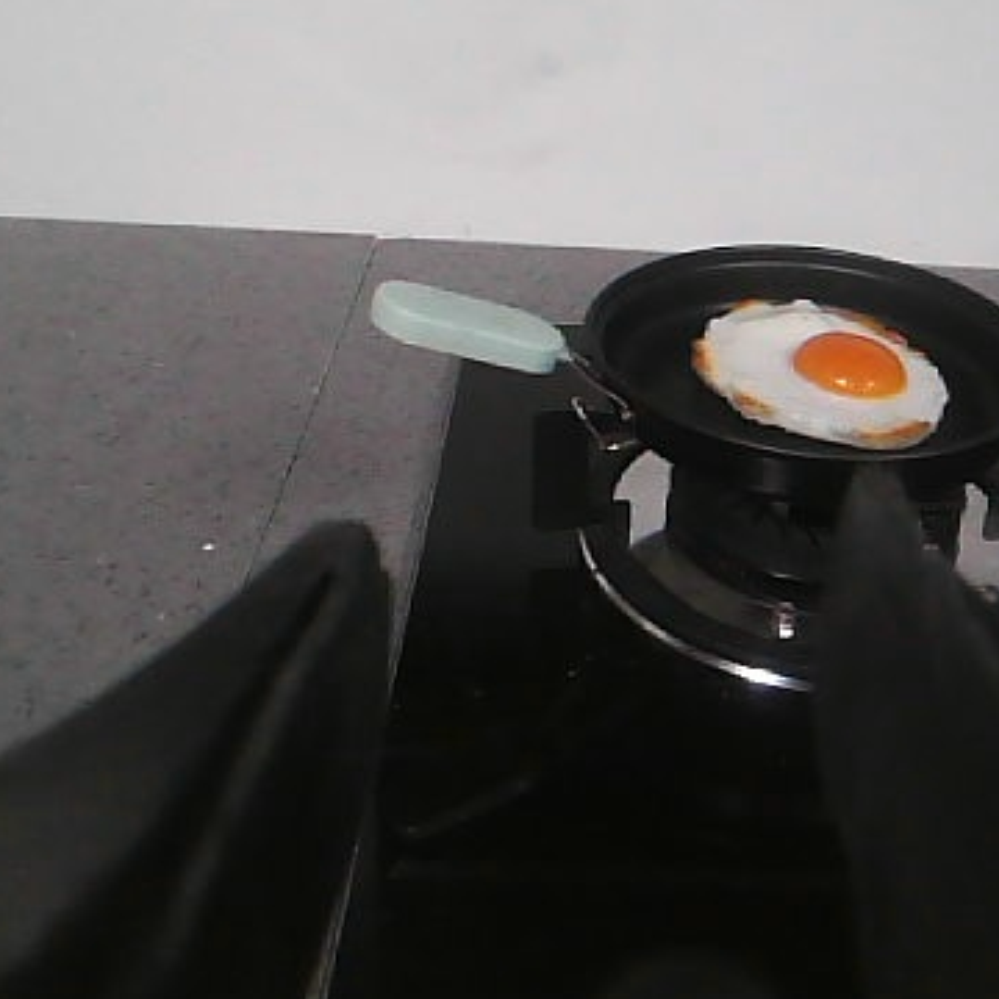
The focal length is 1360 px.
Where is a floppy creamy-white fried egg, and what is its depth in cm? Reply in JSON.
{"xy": [828, 373], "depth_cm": 48.3}
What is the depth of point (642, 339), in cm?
51.1
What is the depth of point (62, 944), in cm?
6.1
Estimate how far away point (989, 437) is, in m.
0.43
